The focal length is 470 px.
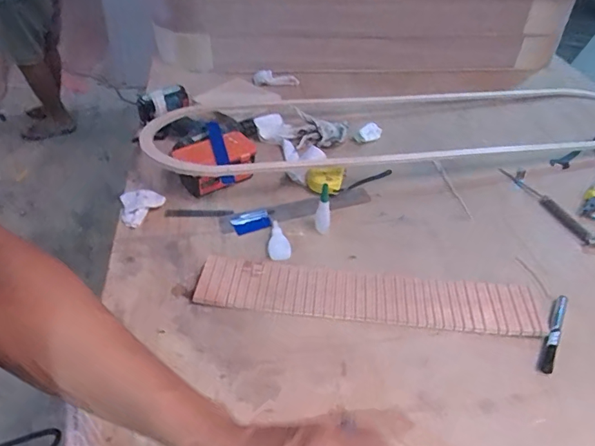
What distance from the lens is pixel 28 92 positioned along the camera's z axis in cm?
214.1

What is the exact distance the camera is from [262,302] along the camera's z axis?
679 mm

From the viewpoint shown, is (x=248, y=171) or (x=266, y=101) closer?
(x=248, y=171)

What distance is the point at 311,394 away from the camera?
580 mm

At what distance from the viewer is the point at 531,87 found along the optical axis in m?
1.13

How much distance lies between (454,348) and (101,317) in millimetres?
458

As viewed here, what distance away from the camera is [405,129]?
3.391ft

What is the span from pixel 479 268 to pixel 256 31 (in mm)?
768

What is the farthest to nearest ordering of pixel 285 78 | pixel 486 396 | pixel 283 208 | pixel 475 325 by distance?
pixel 285 78, pixel 283 208, pixel 475 325, pixel 486 396

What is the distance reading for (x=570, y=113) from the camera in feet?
3.58

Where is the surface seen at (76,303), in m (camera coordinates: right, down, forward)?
(-0.183, 0.066, 0.393)

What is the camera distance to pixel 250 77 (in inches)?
48.36

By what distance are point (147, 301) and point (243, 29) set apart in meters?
0.74

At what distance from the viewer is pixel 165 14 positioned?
4.034 feet

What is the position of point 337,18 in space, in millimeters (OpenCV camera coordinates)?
(92, -468, 1060)

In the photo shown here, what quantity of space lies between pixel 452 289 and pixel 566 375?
0.18m

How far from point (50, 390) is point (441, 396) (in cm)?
43.9

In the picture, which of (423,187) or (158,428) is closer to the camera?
(158,428)

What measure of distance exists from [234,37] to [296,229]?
0.61m

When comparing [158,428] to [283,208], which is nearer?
[158,428]

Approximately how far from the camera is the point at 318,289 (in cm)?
69.1

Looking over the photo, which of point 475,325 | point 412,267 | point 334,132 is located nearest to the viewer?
point 475,325

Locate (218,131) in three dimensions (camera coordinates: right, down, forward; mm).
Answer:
(-152, -177, 908)
